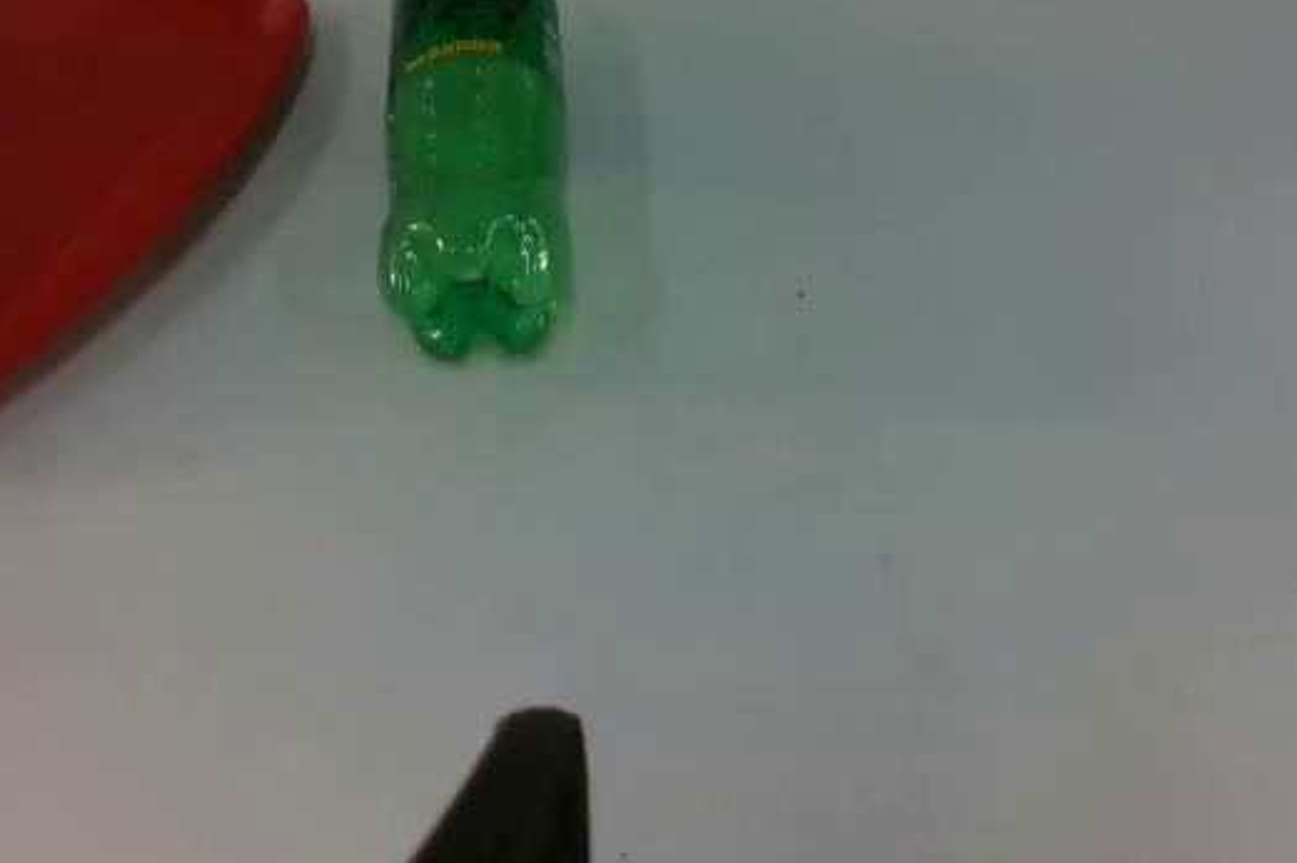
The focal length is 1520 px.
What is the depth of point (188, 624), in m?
0.448
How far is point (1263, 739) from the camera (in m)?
0.421
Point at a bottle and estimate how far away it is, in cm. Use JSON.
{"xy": [475, 230], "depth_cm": 47.9}
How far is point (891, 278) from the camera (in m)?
0.538
